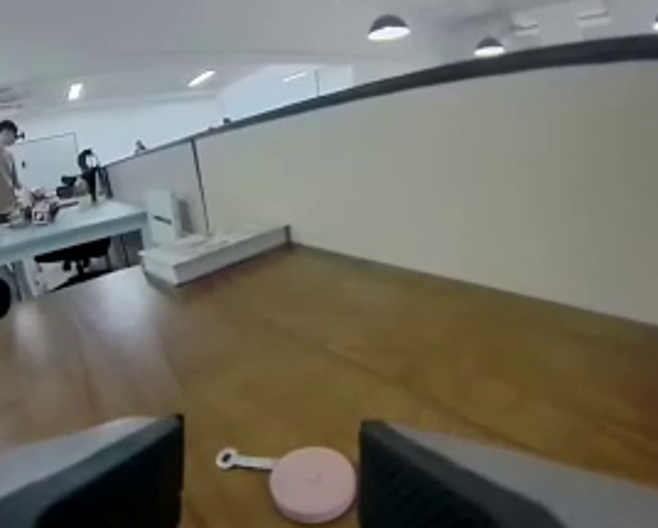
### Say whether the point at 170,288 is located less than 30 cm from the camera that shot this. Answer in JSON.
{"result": false}

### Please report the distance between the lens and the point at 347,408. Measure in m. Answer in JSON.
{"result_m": 0.288}

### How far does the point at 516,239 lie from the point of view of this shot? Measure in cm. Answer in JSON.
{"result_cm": 42.2}

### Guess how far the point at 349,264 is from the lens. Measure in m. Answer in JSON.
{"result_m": 0.600}

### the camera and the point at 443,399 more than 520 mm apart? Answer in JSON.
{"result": false}

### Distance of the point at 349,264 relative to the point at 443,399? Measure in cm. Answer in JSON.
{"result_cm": 33.5}

